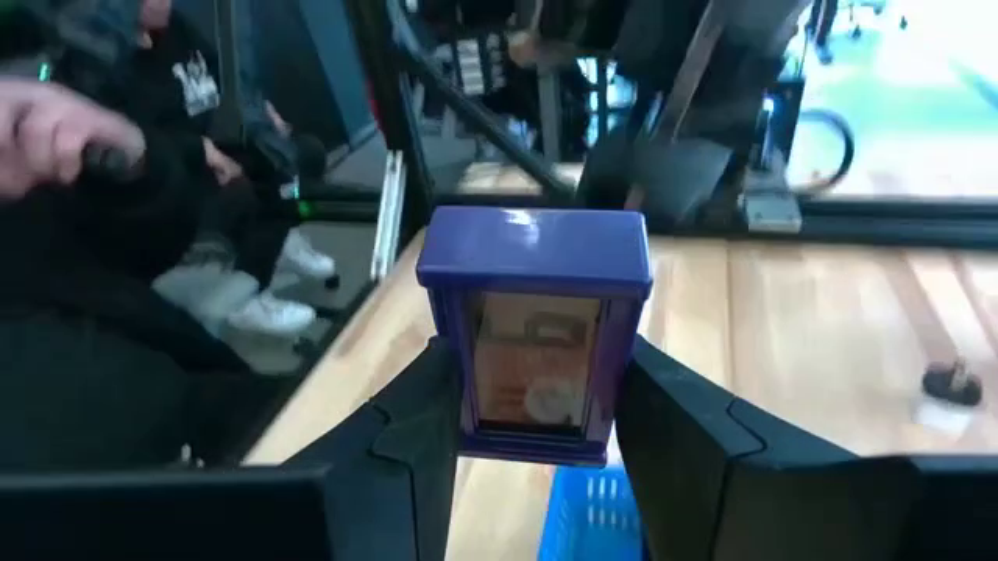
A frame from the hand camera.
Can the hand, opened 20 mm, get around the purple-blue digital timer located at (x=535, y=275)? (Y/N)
N
